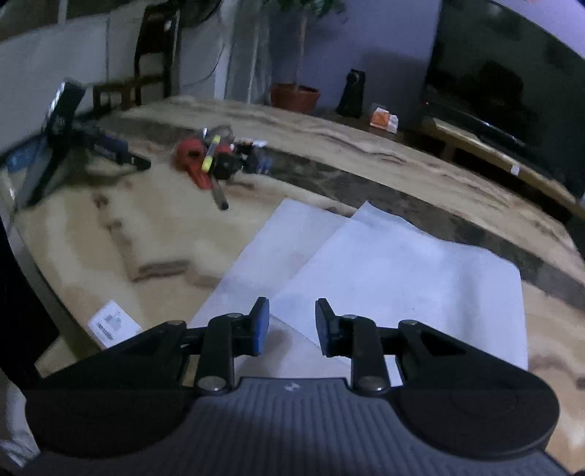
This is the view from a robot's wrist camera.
**Of the two, the point at (279,182) and the point at (404,302), which is closest to the camera?
A) the point at (279,182)
B) the point at (404,302)**
B

**I want to know how far the point at (235,82) is from the camera.
A) 125 centimeters
B) 270 centimeters
C) 584 centimeters**
A

**I'd like to know how much farther the point at (419,25) is than the point at (110,273) from where the camera is.
A) 22 centimeters
B) 42 centimeters
C) 80 centimeters
D) 11 centimeters**
C

**How big is the depth gap between the point at (333,221) and the point at (112,392)?
A) 55 centimeters
B) 113 centimeters
C) 27 centimeters**
C

